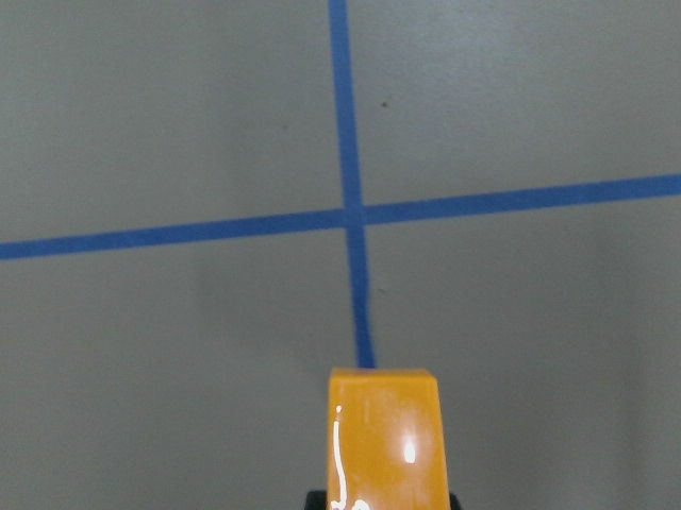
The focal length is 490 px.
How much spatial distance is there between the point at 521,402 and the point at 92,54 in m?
0.303

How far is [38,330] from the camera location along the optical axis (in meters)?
0.277

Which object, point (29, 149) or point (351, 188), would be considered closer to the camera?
point (351, 188)

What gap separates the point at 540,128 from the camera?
244 millimetres

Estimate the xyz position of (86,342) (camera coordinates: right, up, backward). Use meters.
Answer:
(-0.141, -0.049, -0.272)

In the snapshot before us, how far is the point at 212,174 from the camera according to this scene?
10.58 inches

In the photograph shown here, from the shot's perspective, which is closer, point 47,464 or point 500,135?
point 500,135

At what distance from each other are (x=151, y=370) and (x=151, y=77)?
0.538 feet

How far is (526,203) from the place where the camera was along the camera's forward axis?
24.2 centimetres

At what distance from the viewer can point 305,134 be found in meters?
0.262

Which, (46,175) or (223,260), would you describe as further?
(46,175)

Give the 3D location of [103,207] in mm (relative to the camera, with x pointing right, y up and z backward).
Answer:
(-134, 26, -277)

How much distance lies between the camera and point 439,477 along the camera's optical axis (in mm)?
139

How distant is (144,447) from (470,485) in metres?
0.169

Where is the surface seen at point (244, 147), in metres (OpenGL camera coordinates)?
(-0.053, 0.058, -0.267)

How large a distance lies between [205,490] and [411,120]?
0.219 meters

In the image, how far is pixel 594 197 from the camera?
0.778 ft

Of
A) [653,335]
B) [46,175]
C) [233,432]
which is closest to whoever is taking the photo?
[653,335]

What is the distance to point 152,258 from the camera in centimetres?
27.0

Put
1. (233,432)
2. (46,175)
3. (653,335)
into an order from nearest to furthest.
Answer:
(653,335)
(233,432)
(46,175)

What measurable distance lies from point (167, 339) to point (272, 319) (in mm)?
59

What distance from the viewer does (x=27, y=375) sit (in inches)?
10.86

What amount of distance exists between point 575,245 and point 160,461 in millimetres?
238
